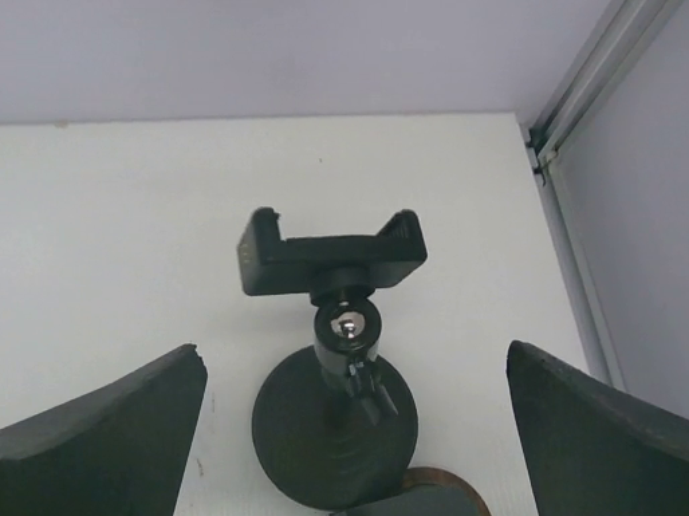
Prompt: What is the projected distance from the fingertips to the black holder @ (334, 414) along the approach direction (inches)?
Response: 3.0

Prompt: Tell me whether the black holder @ (334, 414) sits left of the fingers.
Response: yes

